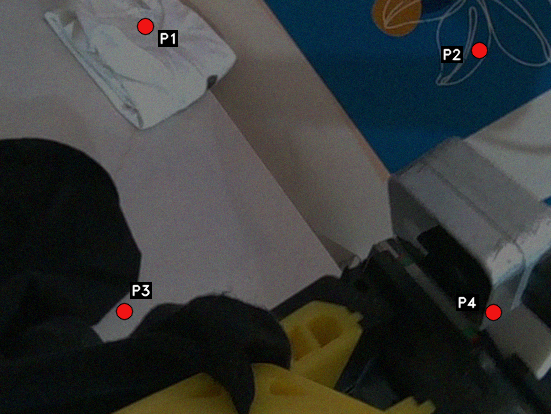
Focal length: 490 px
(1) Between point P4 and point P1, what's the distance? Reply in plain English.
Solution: Around 0.561 m.
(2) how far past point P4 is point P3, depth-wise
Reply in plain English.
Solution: 0.297 m farther.
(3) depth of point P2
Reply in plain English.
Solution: About 0.620 m.
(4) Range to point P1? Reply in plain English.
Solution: That's 0.592 m.
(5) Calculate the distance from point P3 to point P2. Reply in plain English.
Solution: Best guess: 0.516 m.
